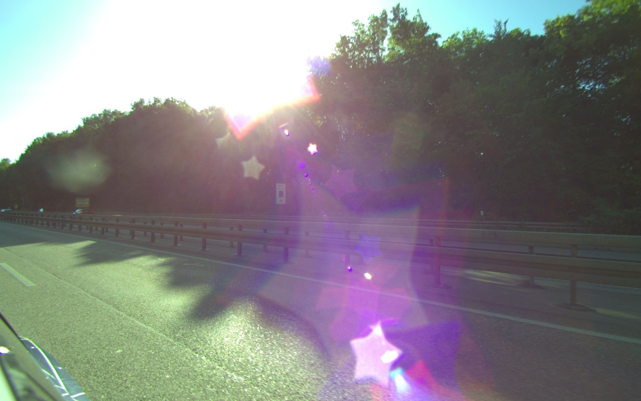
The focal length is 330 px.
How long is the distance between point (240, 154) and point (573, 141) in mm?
28600

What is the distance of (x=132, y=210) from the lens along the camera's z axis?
186ft

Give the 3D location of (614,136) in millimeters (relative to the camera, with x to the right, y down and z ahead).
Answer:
(17074, -3631, 19693)

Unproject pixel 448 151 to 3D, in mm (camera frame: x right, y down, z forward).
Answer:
(7848, -2950, 20719)

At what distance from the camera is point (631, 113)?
1863cm

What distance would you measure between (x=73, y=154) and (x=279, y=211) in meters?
61.1

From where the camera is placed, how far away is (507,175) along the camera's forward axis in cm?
1958

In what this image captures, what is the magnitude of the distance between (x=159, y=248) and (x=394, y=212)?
56.2 ft

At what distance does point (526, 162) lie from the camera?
62.8ft

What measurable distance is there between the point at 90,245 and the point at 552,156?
71.9ft

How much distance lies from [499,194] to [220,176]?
3060 cm

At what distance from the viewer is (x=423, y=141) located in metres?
21.8

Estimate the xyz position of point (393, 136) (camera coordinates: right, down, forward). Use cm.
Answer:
(522, -443, 2399)

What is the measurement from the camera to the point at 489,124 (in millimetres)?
19650

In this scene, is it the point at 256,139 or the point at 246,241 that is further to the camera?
the point at 256,139

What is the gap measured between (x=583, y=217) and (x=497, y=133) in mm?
6362

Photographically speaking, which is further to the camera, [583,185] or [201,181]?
[201,181]

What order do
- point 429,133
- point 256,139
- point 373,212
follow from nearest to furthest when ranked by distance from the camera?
point 429,133 < point 373,212 < point 256,139

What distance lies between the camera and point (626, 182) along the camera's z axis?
16.8 metres

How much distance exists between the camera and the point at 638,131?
1800 centimetres

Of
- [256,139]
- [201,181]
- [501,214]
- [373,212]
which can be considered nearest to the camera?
[501,214]

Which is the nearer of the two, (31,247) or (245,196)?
(31,247)

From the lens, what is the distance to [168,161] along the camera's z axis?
4292 centimetres
